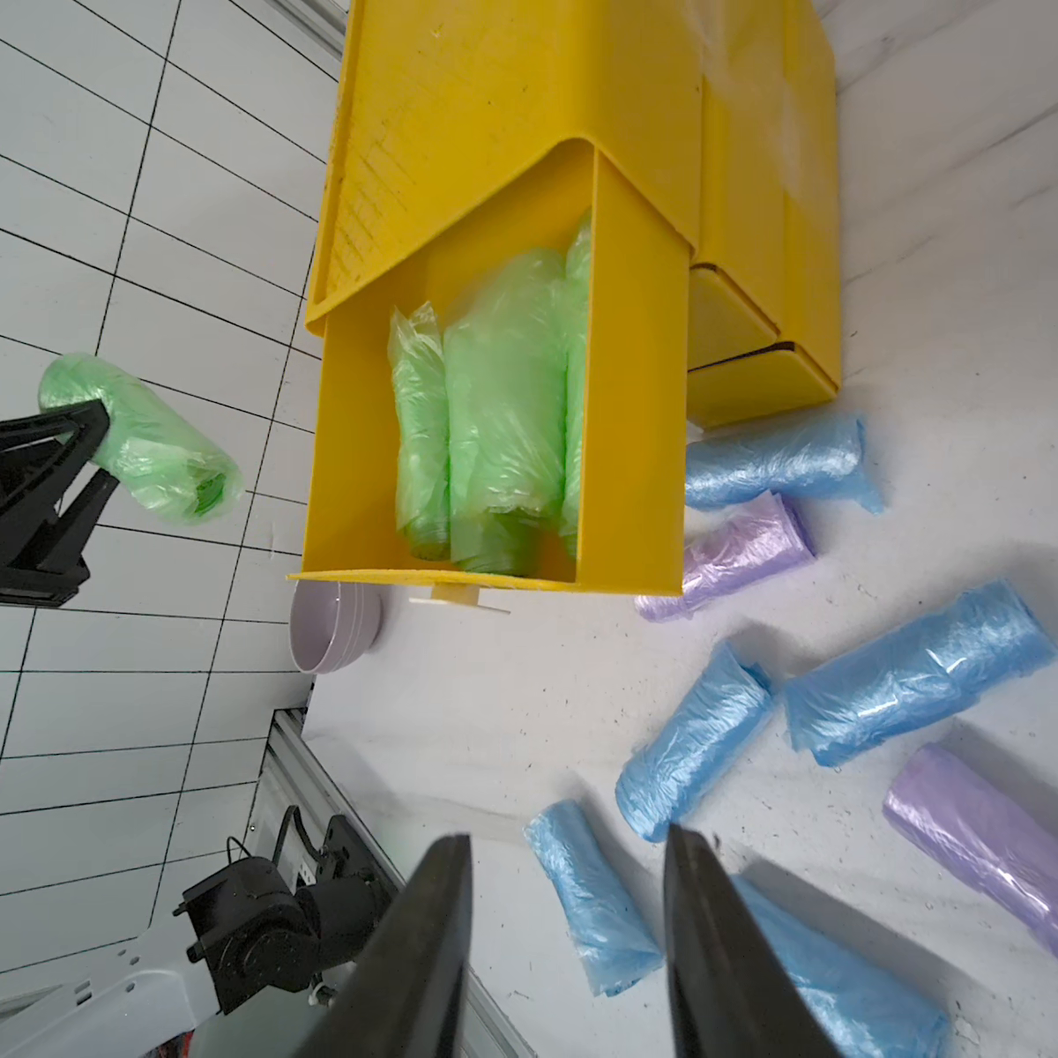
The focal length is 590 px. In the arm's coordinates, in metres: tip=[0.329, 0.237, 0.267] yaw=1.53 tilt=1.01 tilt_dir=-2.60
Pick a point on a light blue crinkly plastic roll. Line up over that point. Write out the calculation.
Light blue crinkly plastic roll: pixel (670, 773)
Where the gripper would land: (913, 791)
Error right in the picture ≈ -0.120 m
Error up in the picture ≈ 0.002 m
Picture right, in the arm's axes = (cos(yaw), sin(yaw)) = (cos(1.53), sin(1.53)) = (0.041, 0.999)
Picture up, in the arm's axes = (-sin(yaw), cos(yaw)) = (-0.999, 0.041)
Move = error right · picture right + error up · picture up = -0.120 · (0.041, 0.999) + 0.002 · (-0.999, 0.041) = (-0.007, -0.120) m
Target = tip + move = (0.329, 0.237) + (-0.007, -0.120) = (0.322, 0.117) m
Length of the move = √((-0.007)² + (-0.120)²) = 0.120 m
Lined up before moving (within 0.02 m)? 0.120 ≥ 0.02, so no
